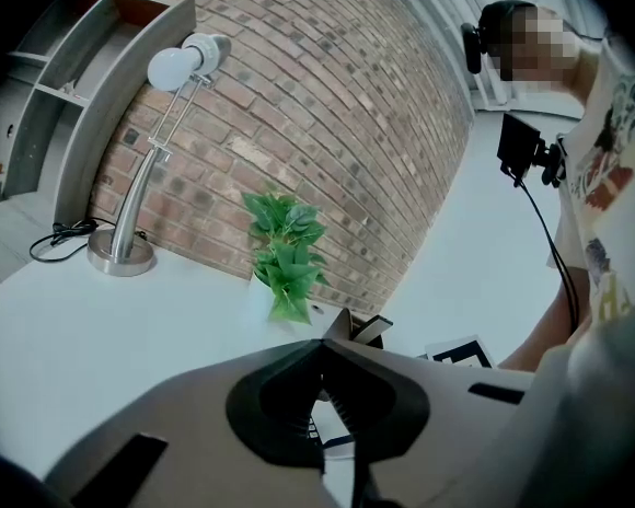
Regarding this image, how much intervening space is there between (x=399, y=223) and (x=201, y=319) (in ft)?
2.792

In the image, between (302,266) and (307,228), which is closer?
(302,266)

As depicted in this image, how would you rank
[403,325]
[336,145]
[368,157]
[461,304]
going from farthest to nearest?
[403,325] → [461,304] → [368,157] → [336,145]

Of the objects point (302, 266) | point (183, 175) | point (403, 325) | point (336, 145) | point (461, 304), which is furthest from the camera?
point (403, 325)

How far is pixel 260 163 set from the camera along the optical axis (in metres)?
0.420

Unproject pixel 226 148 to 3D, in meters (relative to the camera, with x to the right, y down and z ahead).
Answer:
(-0.240, -0.279, 0.365)

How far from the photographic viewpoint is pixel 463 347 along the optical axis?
12.2cm

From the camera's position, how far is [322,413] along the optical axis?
20.7 cm

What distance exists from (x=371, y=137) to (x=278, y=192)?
413mm

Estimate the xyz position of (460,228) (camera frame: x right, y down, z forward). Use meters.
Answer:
(0.845, -0.161, 0.795)

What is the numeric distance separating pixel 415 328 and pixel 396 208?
661 millimetres

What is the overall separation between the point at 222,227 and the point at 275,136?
0.297 metres

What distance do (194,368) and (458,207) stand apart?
52.44 inches

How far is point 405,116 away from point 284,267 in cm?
82.2

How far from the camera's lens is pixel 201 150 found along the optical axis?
34.0 cm

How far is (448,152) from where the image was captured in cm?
78.5

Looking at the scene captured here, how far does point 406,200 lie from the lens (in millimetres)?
742

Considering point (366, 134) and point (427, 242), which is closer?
point (366, 134)

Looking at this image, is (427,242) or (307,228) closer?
(307,228)

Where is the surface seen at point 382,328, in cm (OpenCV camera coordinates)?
(13.5, 15.6, 31.1)

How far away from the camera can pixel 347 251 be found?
0.678 meters

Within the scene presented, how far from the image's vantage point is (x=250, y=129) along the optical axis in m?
0.373

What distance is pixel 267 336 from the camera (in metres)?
0.330
